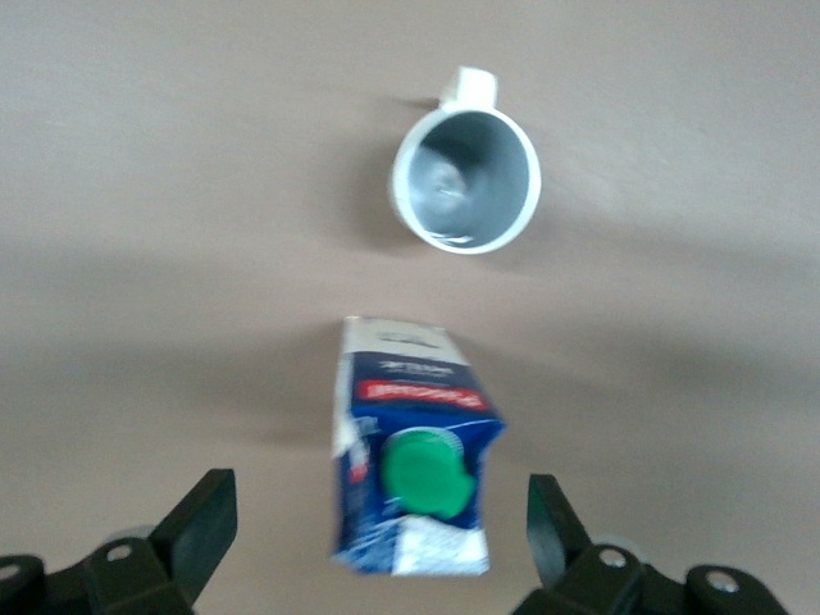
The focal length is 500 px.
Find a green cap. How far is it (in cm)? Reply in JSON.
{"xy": [426, 474], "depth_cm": 22.2}
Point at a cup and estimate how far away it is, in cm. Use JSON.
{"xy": [465, 180], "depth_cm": 37.8}
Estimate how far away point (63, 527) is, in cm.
39.9
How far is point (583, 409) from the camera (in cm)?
42.9
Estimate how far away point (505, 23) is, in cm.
36.0
